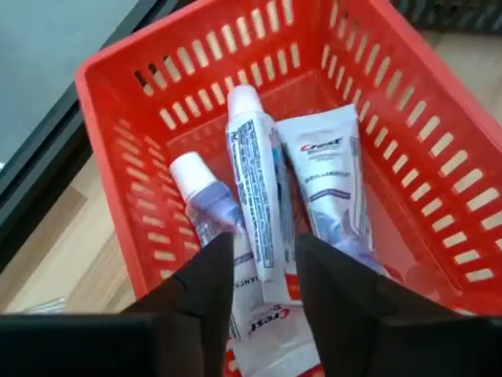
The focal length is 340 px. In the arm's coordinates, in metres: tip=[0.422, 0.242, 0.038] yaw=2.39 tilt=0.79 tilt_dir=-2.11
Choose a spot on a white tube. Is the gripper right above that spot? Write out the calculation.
White tube: at (254, 177)
Spot straight below the gripper: (273, 261)
Gap right in the picture ≈ -0.005 m
Gap up in the picture ≈ 0.032 m
Picture right, in the arm's axes = (cos(yaw), sin(yaw)) = (cos(2.39), sin(2.39)) = (-0.731, 0.683)
Picture up, in the arm's axes = (-sin(yaw), cos(yaw)) = (-0.683, -0.731)
Move = gap right × picture right + gap up × picture up = -0.005 × (-0.731, 0.683) + 0.032 × (-0.683, -0.731) = (-0.018, -0.027) m
Target = tip + move = (0.422, 0.242) + (-0.018, -0.027) = (0.404, 0.215) m
Distance to move = √((-0.018)² + (-0.027)²) = 0.032 m
Lined up (within 0.02 m)? 0.032 ≥ 0.02, so no
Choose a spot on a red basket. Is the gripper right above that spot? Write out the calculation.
Red basket: at (442, 157)
Spot straight below the gripper: (273, 261)
Gap right in the picture ≈ 0.060 m
Gap up in the picture ≈ 0.028 m
Picture right, in the arm's axes = (cos(yaw), sin(yaw)) = (cos(2.39), sin(2.39)) = (-0.731, 0.683)
Picture up, in the arm's axes = (-sin(yaw), cos(yaw)) = (-0.683, -0.731)
Move = gap right × picture right + gap up × picture up = 0.060 × (-0.731, 0.683) + 0.028 × (-0.683, -0.731) = (-0.063, 0.021) m
Target = tip + move = (0.422, 0.242) + (-0.063, 0.021) = (0.359, 0.263) m
Distance to move = √((-0.063)² + 0.021²) = 0.066 m
Lined up (within 0.02 m)? 0.066 ≥ 0.02, so no
